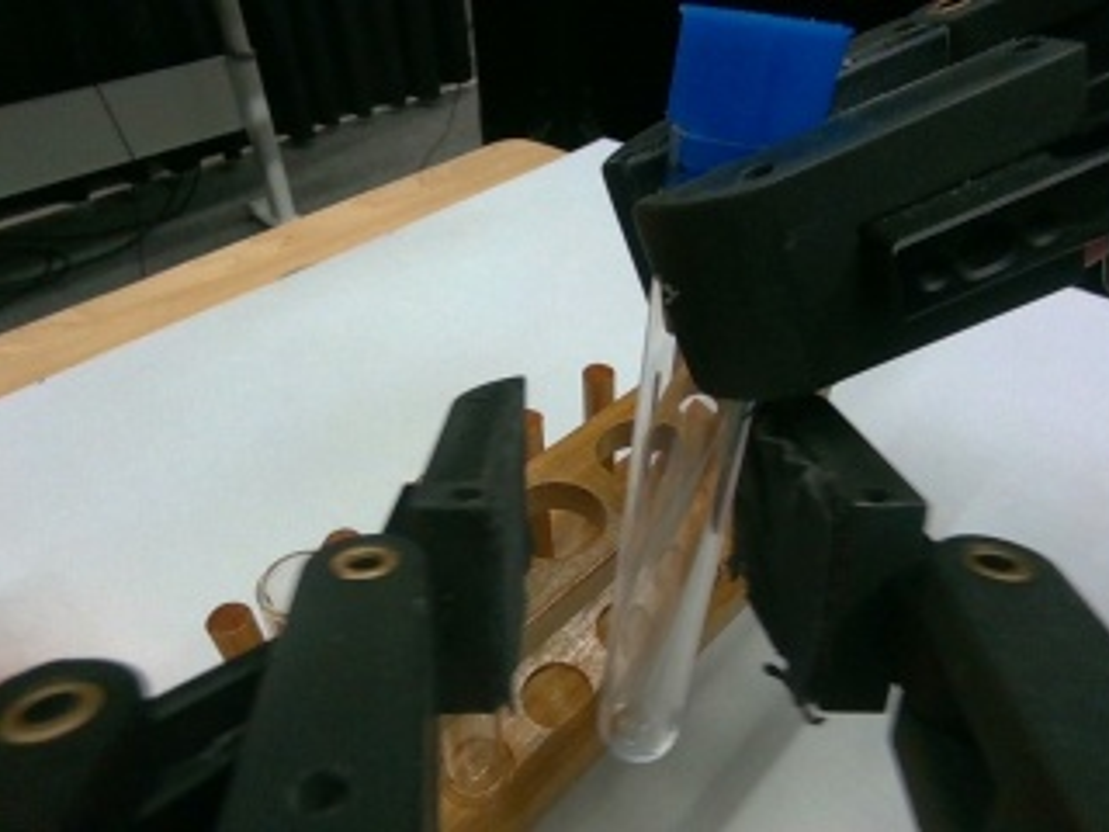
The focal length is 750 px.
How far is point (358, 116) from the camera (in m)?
2.29
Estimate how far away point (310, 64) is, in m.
2.09
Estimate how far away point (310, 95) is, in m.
2.14
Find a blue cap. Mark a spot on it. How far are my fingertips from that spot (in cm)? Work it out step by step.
Where the fingertips would meet: at (634, 460), depth ≈ 11.2 cm
Blue cap: at (757, 71), depth ≈ 7.3 cm
Ahead = object depth - fingertip depth = 7.3 - 11.2 = -3.9 cm
Right of the fingertips ≈ 0.8 cm
Down from the fingertips ≈ -4.0 cm
Total distance = √(ahead² + right² + down²) = √((-3.9)² + 0.8² + (-4.0)²) = 5.6 cm
